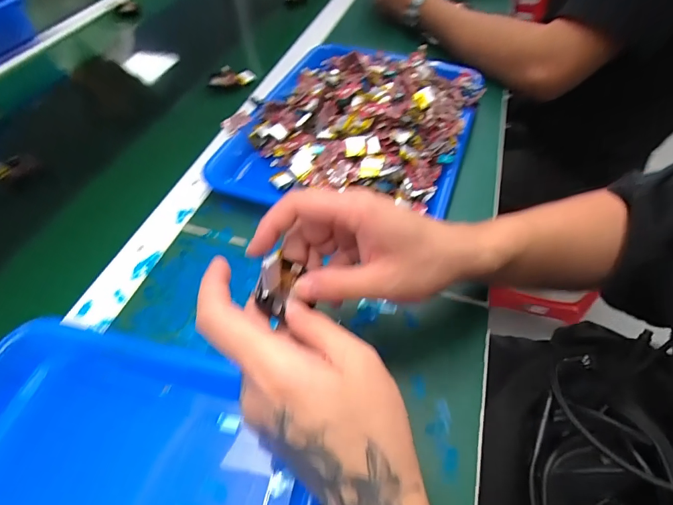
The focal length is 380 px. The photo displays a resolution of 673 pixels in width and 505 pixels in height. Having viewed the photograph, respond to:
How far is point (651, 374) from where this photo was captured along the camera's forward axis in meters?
0.293

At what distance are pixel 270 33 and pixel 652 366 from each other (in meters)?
1.087

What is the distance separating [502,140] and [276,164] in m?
0.260

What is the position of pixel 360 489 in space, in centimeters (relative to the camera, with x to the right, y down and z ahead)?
(1.1, 10.5, 17.0)

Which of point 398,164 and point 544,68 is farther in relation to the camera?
point 544,68

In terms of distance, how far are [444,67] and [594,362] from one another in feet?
1.322

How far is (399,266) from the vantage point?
23.4 centimetres

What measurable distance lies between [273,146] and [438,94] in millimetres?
200

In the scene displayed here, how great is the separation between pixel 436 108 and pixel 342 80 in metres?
0.146

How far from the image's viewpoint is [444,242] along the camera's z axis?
0.791ft

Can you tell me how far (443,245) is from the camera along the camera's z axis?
240 mm

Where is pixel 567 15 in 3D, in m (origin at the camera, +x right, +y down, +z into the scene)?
(0.285, -0.294, 0.475)

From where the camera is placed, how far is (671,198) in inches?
11.26

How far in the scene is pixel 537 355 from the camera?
44.0 centimetres

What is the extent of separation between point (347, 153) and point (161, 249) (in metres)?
0.207

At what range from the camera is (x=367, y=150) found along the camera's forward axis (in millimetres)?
393

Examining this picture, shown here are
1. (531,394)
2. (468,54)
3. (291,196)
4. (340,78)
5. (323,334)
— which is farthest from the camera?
(468,54)

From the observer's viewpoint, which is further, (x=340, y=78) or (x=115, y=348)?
(x=340, y=78)

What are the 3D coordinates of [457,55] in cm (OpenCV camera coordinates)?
(19.1, -31.2, 60.8)

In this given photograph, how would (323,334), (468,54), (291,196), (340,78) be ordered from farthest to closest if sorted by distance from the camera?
(468,54) > (340,78) > (291,196) > (323,334)

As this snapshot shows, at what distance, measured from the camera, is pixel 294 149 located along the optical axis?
1.417 ft

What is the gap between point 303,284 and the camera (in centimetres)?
24.2

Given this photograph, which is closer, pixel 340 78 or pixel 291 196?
pixel 291 196
